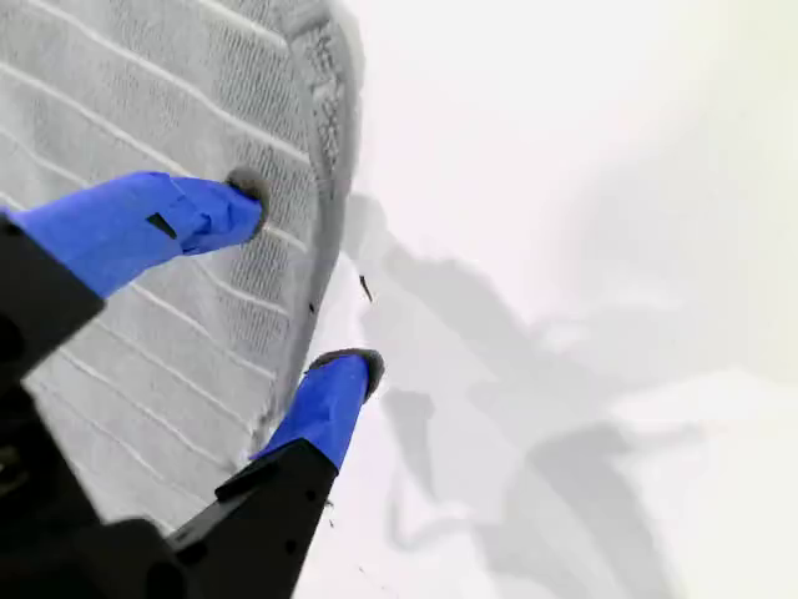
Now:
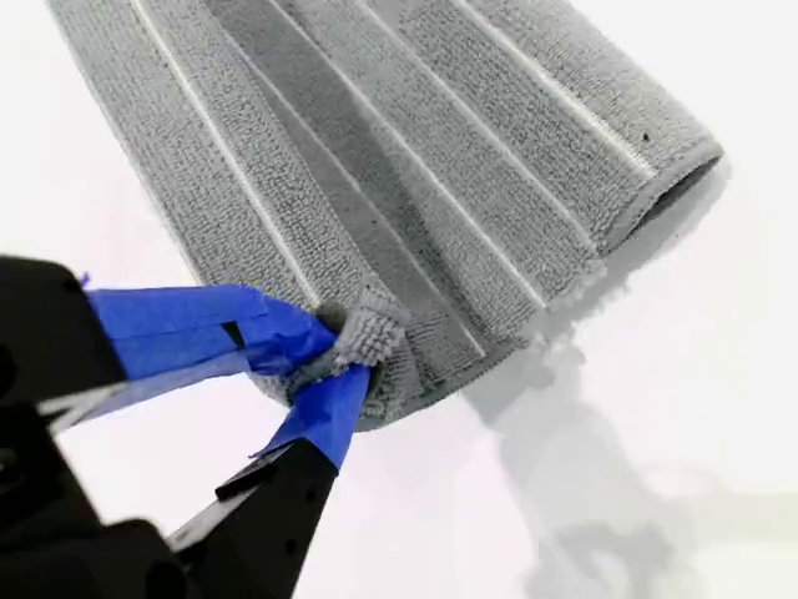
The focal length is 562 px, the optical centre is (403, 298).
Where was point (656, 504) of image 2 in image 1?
out of view
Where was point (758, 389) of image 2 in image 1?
out of view
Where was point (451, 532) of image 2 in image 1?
out of view
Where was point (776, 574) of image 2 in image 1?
out of view
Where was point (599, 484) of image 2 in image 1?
out of view
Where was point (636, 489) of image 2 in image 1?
out of view
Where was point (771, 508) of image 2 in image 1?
out of view
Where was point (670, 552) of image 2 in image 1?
out of view
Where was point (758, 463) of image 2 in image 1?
out of view
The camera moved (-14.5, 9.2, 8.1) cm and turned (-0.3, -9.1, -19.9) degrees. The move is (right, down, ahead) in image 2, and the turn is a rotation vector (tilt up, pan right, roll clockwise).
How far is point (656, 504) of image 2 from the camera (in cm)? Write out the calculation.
Same point in image 1: out of view, so can't triangulate
Depth ≈ 16.2 cm
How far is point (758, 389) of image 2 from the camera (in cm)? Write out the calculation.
Same point in image 1: out of view, so can't triangulate
Depth ≈ 14.7 cm
